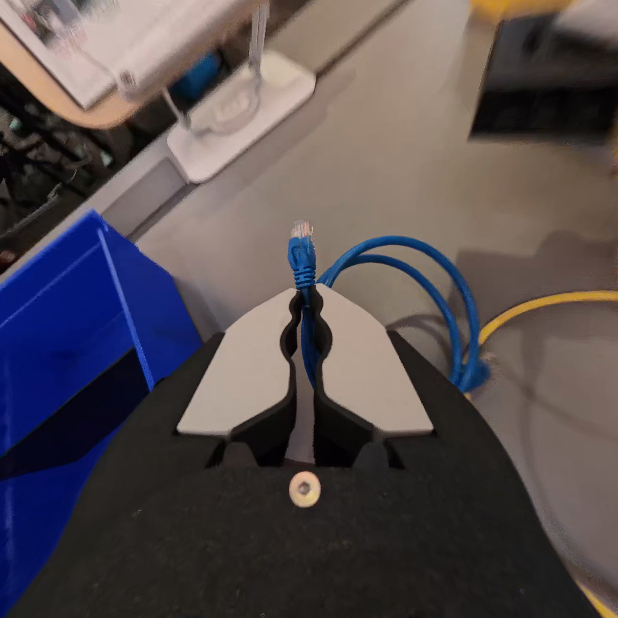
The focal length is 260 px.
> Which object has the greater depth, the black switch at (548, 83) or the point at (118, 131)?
the point at (118, 131)
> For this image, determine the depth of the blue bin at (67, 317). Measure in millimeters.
299 mm
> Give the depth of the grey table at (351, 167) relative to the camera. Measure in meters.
0.299 m
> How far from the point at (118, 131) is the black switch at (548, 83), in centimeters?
271.9 cm
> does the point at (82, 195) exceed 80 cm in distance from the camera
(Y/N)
Y
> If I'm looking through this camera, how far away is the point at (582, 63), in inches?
3.9 in
